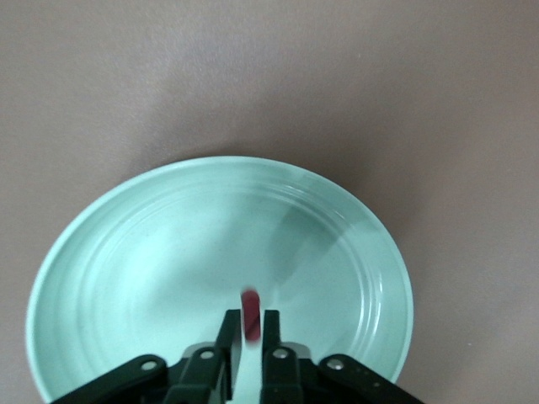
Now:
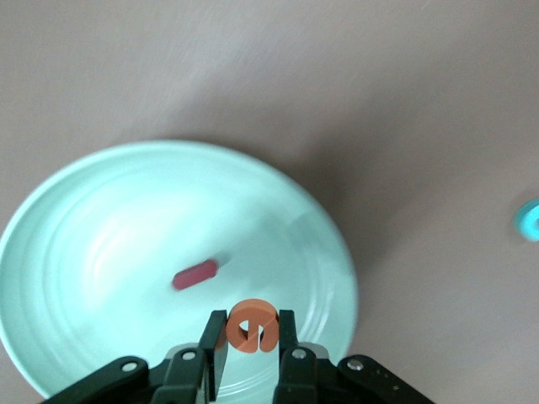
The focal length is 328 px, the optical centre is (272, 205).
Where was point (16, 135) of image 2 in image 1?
[26, 188]
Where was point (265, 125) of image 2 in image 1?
[278, 123]
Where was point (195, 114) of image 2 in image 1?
[205, 127]
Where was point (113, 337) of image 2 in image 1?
hidden
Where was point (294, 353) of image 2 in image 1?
on the gripper
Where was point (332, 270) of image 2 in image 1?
[378, 256]
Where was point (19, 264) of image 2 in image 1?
[55, 320]
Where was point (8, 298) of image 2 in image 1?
[51, 358]
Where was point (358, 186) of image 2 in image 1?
[383, 165]
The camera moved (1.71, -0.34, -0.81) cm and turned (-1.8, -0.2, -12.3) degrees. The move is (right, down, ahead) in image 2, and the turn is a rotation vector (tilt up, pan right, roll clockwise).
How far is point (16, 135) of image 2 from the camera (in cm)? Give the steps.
Same point in image 1: (26, 188)
Lens distortion: small
Corrected for the turn = (26, 188) rotated by (1.8, 0.2, 12.3) degrees = (37, 126)
Parallax in x = 37 - 16 = 21 px
Pixels from centre = 37 - 272 = -235 px
Depth = (focal length * move right - pixels from centre * move ahead) / parallax = (328 * 1.71 - (-235) * (-0.81)) / 21 = (560.88 - 190.35) / 21 = 370.53 / 21 = 17.6 cm
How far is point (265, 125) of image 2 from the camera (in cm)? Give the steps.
Same point in image 1: (278, 123)
Lens distortion: small
Corrected for the turn = (278, 123) rotated by (1.8, 0.2, 12.3) degrees = (298, 115)
Parallax in x = 298 - 265 = 33 px
Pixels from centre = 298 - 272 = 26 px
Depth = (focal length * move right - pixels from centre * move ahead) / parallax = (328 * 1.71 - 26 * (-0.81)) / 33 = (560.88 - (-21.06)) / 33 = 581.94 / 33 = 17.6 cm
